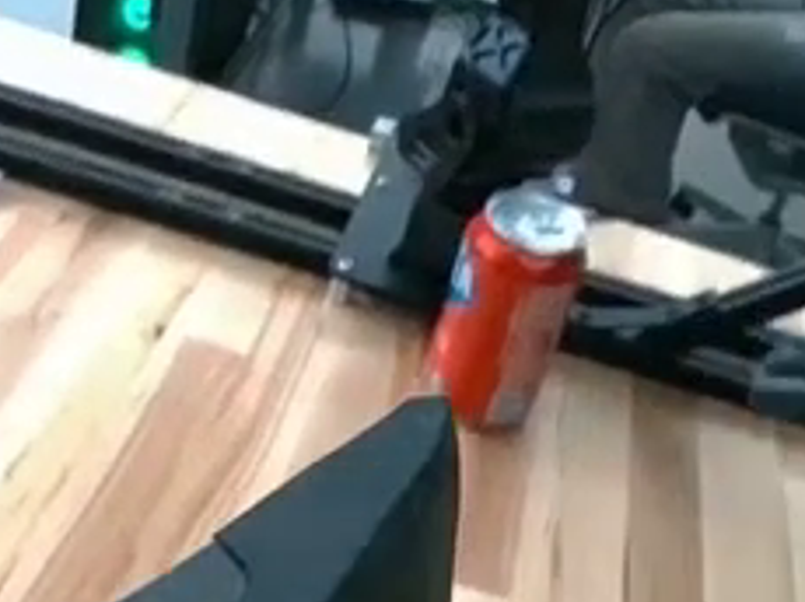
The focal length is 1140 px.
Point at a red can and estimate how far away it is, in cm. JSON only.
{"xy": [505, 306], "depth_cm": 57.9}
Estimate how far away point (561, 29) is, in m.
0.62
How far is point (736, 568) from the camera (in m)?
0.60
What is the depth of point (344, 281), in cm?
67.8
